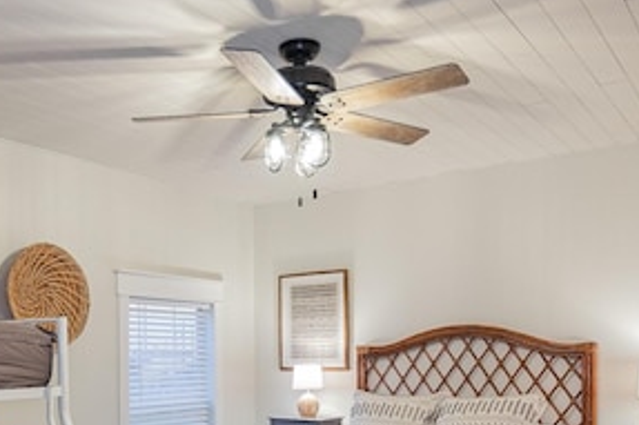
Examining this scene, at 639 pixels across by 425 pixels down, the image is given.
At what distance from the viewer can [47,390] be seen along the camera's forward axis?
3.07 m

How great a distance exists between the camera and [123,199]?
5.26 metres

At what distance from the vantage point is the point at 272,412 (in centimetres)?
634

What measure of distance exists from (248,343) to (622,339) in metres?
2.78

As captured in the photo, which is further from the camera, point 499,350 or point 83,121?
point 499,350

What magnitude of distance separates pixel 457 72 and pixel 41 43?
1.61m

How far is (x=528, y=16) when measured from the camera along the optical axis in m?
3.19

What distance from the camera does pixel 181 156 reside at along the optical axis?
4.91 m

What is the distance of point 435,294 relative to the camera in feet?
19.0

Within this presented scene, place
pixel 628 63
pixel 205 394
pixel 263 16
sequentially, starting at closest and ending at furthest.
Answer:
pixel 263 16
pixel 628 63
pixel 205 394

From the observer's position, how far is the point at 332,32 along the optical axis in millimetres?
3149

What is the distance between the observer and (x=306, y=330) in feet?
20.4

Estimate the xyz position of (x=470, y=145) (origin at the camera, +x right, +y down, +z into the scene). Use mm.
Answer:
(897, -389, 5074)

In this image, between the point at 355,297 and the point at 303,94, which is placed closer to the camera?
the point at 303,94

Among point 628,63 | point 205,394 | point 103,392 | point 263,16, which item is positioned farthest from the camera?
point 205,394

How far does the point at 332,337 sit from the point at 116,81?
3.19 metres

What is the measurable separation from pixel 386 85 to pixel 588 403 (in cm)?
299

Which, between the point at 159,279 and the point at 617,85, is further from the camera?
the point at 159,279

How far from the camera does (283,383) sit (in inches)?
249

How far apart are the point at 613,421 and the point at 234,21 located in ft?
11.9

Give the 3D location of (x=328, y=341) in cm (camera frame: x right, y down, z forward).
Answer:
(6, 103, 612)

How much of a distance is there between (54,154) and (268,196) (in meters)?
2.02

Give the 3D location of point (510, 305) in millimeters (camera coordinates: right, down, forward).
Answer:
(1274, 657, 5525)
